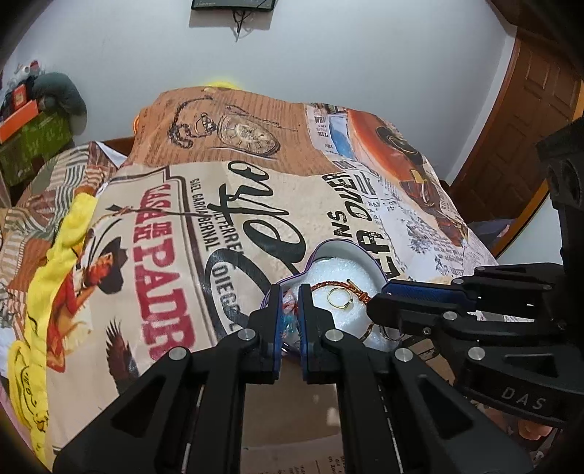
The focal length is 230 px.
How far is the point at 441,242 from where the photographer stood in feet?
0.89

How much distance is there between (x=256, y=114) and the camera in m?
0.49

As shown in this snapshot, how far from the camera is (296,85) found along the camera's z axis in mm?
1057

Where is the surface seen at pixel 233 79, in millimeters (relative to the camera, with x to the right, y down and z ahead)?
(-319, -834, 963)

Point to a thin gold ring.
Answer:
(340,298)

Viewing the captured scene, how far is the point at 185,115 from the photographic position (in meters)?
0.35

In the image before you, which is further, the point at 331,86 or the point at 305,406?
the point at 331,86

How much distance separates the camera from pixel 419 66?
986mm

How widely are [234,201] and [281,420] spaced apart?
0.22 metres

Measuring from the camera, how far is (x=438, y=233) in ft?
0.99

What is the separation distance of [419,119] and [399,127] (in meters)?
0.20

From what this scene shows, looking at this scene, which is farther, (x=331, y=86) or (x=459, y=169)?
(x=459, y=169)

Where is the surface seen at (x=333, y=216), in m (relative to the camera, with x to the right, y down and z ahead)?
(0.043, -0.020, 0.237)

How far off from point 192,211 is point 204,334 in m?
0.13

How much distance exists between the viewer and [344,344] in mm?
73

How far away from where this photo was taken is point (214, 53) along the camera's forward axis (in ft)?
2.68

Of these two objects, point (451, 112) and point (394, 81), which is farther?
point (451, 112)

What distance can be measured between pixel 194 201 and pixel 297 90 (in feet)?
3.80

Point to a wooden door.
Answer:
(529, 120)
